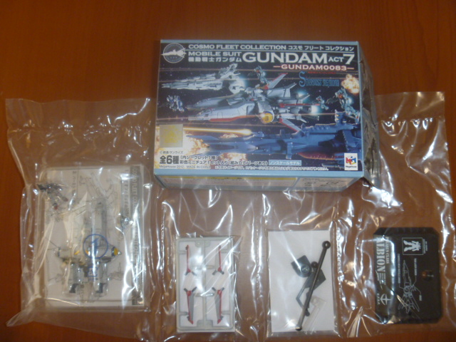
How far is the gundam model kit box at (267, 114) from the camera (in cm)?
34.8
